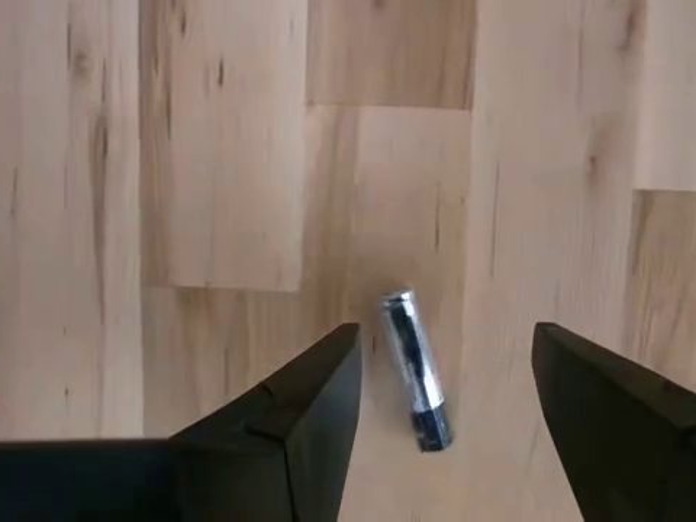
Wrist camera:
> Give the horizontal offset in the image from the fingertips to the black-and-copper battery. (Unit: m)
Left 0.011m.
